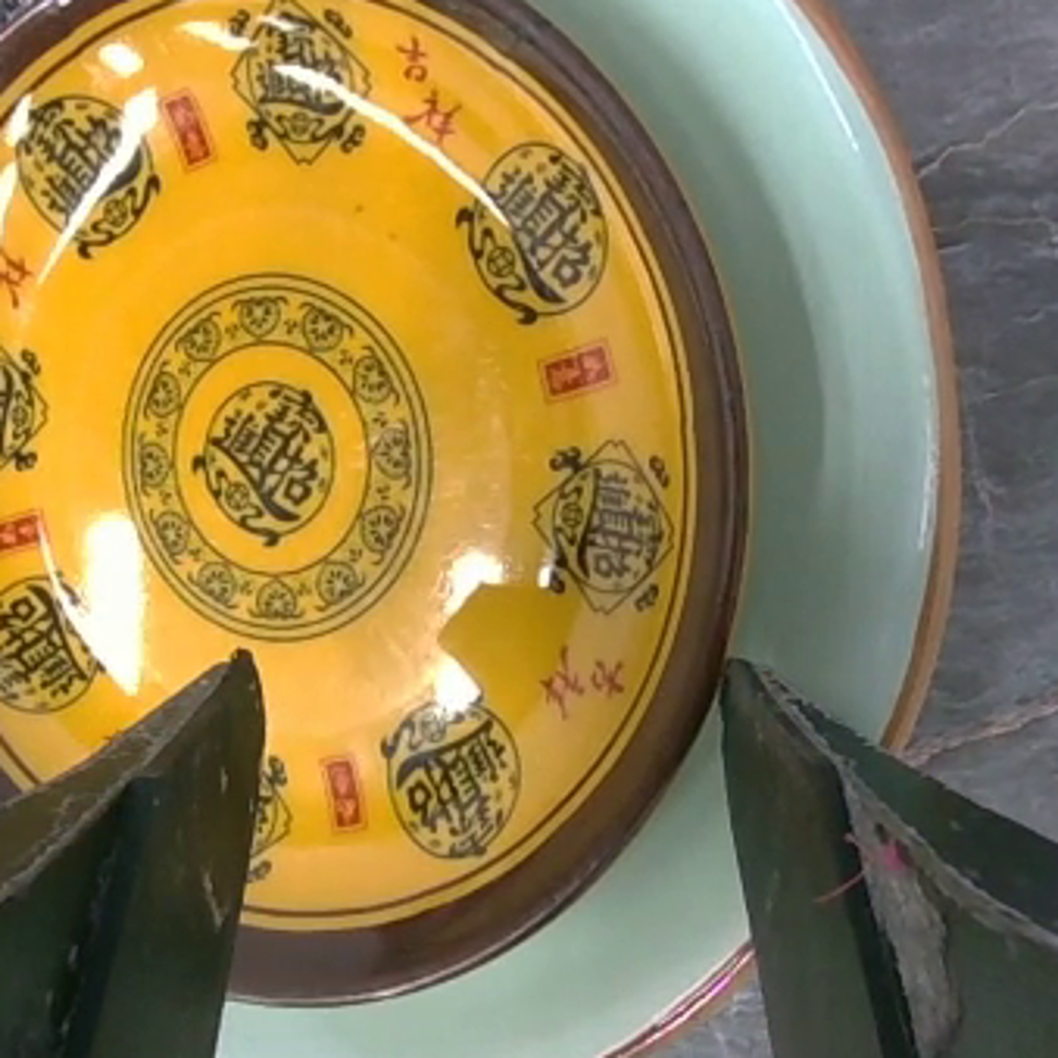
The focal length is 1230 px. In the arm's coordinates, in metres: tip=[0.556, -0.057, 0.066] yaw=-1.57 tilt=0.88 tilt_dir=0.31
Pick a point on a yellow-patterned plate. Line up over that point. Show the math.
Yellow-patterned plate: at (285, 326)
Where the gripper would land: (542, 669)
Gap right in the image ≈ -0.040 m
Gap up in the image ≈ 0.049 m
Image right, in the arm's axes = (cos(yaw), sin(yaw)) = (cos(-1.57), sin(-1.57)) = (0.001, -1.000)
Image up, in the arm's axes = (-sin(yaw), cos(yaw)) = (1.000, 0.001)
Move = gap right × image right + gap up × image up = -0.040 × (0.001, -1.000) + 0.049 × (1.000, 0.001) = (0.049, 0.040) m
New position = tip + move = (0.556, -0.057) + (0.049, 0.040) = (0.605, -0.017) m
Distance to move = √(0.049² + 0.040²) = 0.063 m
Lined up to begin with (within 0.02 m)? 0.063 ≥ 0.02, so no
